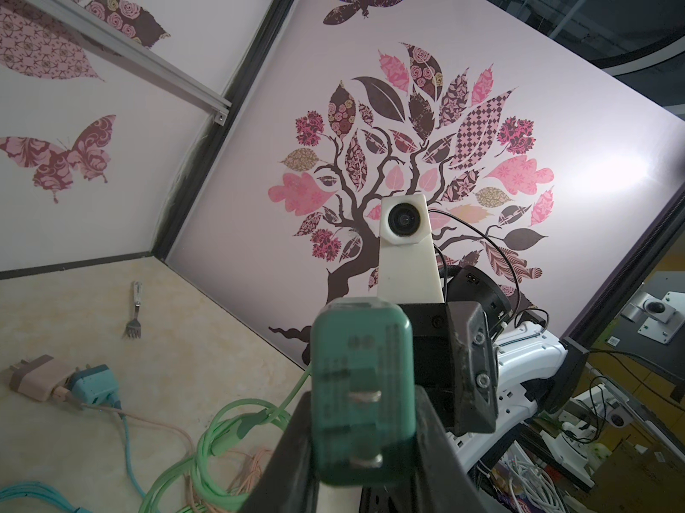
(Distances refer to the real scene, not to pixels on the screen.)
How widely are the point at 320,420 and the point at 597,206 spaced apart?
0.820 metres

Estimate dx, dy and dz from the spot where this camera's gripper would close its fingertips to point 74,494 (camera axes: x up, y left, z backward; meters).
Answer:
(-0.201, 0.302, -0.256)

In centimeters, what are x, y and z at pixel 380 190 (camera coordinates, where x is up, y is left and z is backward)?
(16.1, -10.0, -72.6)

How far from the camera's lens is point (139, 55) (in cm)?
50.4

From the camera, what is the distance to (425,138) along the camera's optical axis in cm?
68.8

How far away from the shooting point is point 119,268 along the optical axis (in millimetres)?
688

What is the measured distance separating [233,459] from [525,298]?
0.682 meters

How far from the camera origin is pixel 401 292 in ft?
0.676

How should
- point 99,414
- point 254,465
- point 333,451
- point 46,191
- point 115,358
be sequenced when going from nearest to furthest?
point 333,451, point 99,414, point 254,465, point 115,358, point 46,191

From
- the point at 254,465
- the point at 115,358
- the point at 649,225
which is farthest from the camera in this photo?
the point at 649,225

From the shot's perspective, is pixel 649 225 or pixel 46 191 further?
pixel 649 225

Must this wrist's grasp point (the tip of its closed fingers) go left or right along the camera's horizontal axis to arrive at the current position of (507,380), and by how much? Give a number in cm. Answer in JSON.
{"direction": "right", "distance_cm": 19.0}

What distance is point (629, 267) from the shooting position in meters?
0.606

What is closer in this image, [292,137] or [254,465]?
[254,465]

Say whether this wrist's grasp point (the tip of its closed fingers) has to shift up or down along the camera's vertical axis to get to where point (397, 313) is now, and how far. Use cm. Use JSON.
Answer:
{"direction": "up", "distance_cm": 3.3}

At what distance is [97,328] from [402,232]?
59.5cm

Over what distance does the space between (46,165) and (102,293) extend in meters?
0.234

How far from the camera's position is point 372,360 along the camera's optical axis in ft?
0.242

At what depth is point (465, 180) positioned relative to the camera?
2.226ft

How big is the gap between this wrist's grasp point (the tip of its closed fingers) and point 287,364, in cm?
67.9

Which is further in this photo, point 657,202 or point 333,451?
point 657,202

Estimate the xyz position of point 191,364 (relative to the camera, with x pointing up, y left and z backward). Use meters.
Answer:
(-0.191, 0.287, -0.578)

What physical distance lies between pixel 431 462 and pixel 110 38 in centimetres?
65.5

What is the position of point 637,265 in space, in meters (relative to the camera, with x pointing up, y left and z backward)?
(-0.019, -0.654, -0.596)

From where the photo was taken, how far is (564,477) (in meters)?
1.049

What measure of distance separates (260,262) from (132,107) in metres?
0.420

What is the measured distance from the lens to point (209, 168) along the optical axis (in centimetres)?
81.1
